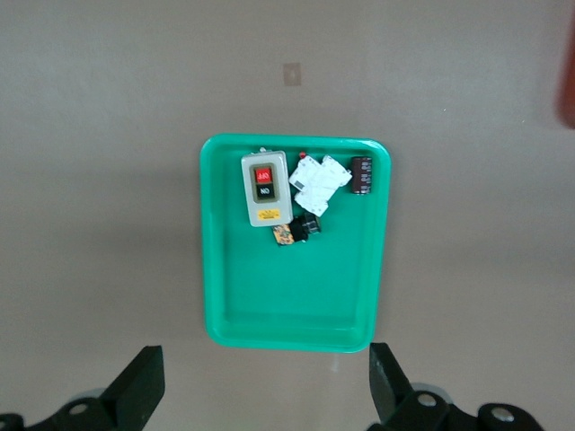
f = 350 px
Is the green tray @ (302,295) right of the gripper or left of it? right
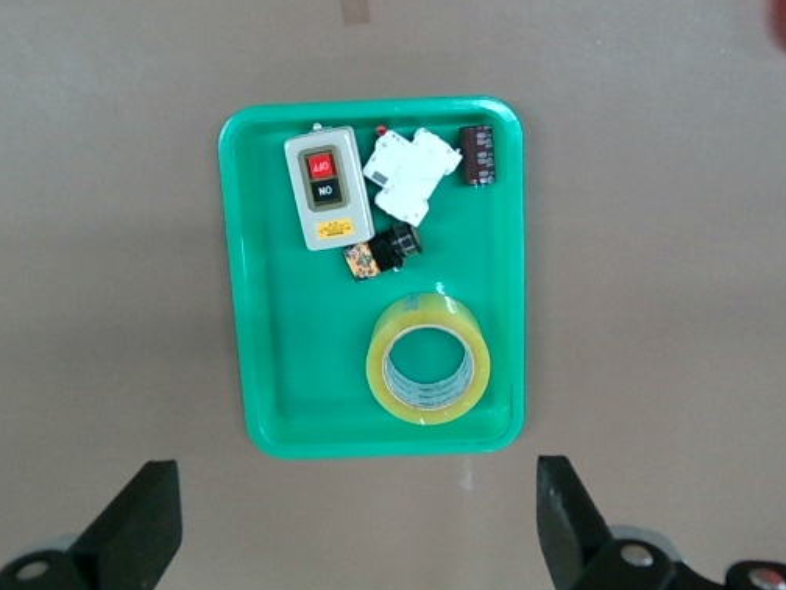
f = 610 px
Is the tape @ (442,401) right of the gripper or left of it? right
